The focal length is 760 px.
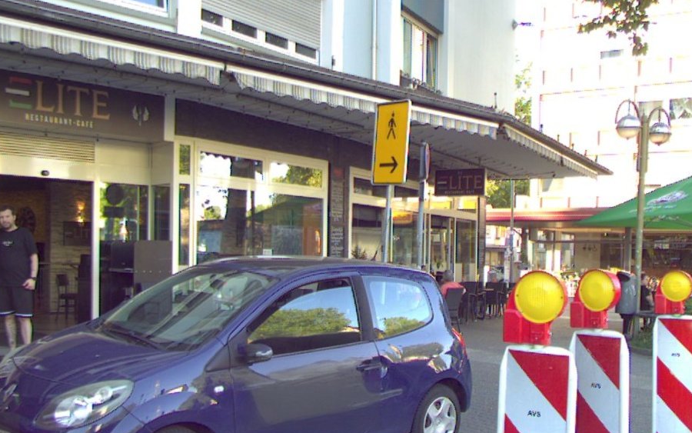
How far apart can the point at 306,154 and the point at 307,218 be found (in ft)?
4.05

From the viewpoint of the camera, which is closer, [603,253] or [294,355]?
[294,355]

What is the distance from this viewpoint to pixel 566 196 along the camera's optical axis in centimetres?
3467

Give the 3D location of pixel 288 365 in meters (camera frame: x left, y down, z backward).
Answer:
(0.36, 0.90, -4.72)

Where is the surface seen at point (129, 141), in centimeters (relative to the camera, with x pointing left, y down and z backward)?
(317, -105, -1117)

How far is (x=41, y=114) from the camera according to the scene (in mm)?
9554

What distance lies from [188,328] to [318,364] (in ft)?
2.84

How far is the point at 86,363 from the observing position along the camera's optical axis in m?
4.27

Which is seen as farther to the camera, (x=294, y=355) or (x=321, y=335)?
(x=321, y=335)

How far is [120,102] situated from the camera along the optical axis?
10.3 metres

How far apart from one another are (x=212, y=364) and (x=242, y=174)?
7.68m

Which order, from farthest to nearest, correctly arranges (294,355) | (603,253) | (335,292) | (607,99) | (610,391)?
(603,253) > (607,99) > (610,391) > (335,292) > (294,355)

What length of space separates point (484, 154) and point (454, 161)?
1.38m

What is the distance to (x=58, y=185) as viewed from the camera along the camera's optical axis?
16.1m

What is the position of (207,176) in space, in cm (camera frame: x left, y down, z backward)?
(206, -56, -1129)

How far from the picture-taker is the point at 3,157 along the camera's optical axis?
994 cm

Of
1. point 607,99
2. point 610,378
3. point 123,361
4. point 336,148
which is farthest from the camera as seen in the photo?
point 607,99

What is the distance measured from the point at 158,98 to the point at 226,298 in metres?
6.46

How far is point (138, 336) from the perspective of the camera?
182 inches

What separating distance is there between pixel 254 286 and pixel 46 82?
607 centimetres

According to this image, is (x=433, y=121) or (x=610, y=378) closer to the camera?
(x=610, y=378)

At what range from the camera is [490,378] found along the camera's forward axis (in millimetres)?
9150

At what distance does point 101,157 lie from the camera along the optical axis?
35.7 ft
